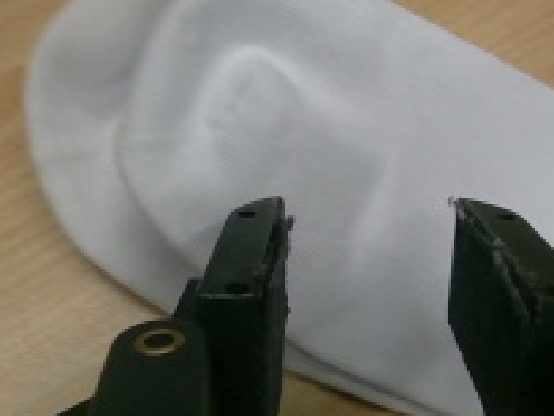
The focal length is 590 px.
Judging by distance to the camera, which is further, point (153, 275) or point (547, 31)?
point (547, 31)

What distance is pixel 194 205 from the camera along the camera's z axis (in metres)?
0.105

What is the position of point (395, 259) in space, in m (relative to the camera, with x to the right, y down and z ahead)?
(0.022, 0.009, 0.106)

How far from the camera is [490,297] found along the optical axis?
3.17 inches

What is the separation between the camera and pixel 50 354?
116mm

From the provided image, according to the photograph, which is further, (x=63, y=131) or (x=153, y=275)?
(x=63, y=131)

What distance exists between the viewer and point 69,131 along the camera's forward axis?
0.129 m

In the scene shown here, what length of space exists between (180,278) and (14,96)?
0.232 ft

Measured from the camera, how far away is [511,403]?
7.1cm

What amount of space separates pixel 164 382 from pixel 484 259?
4.8 cm

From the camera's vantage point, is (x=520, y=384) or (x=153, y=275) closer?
(x=520, y=384)

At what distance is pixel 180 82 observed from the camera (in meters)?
0.117

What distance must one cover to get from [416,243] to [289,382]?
3.7cm

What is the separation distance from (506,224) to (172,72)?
6.9 centimetres

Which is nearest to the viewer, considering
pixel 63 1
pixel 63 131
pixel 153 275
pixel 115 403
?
pixel 115 403

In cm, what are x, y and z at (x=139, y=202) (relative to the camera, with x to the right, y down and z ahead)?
(-2.4, -0.1, 10.5)

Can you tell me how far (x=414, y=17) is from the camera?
0.483ft

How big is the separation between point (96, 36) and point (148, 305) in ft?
0.235

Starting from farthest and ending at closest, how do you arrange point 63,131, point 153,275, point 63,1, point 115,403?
point 63,1 → point 63,131 → point 153,275 → point 115,403

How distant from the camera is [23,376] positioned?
4.48 inches

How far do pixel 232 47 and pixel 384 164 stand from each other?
1.60 inches

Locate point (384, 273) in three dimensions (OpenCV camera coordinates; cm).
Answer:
(1.9, 1.2, 10.5)

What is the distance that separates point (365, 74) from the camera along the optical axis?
13.7cm
